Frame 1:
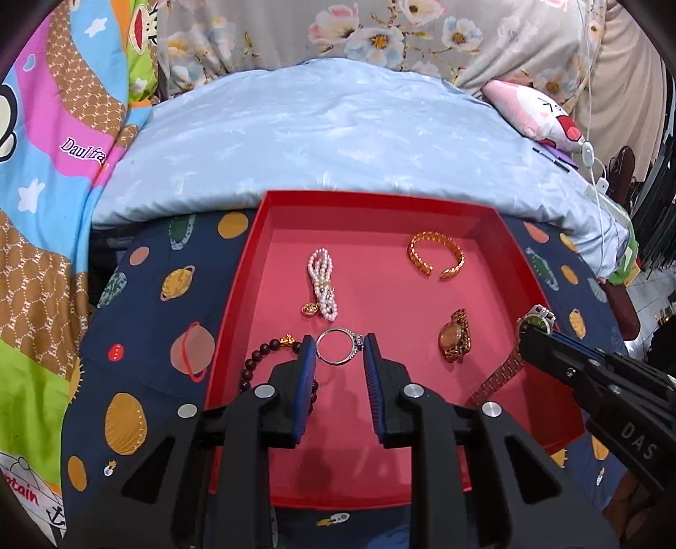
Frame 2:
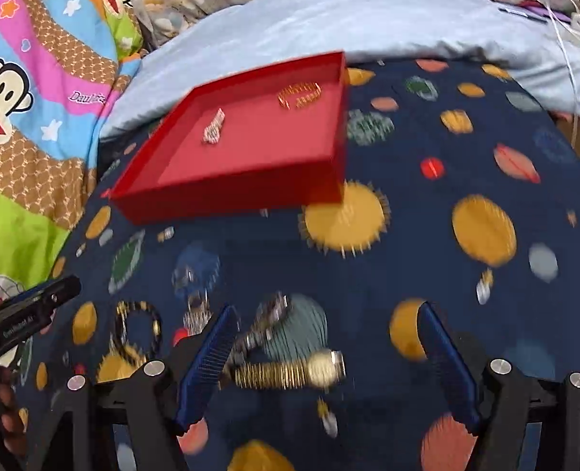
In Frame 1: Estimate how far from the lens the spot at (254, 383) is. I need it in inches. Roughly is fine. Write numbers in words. six inches
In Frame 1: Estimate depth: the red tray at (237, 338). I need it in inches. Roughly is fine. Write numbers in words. six inches
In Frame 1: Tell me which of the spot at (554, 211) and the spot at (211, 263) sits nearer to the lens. the spot at (211, 263)
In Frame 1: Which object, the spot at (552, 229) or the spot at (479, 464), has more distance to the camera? the spot at (552, 229)
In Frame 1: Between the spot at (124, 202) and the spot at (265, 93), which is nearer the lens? the spot at (124, 202)
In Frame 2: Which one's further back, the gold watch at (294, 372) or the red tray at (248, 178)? the red tray
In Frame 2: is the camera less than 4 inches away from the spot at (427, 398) no
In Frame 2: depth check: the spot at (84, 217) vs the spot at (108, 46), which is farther the spot at (108, 46)
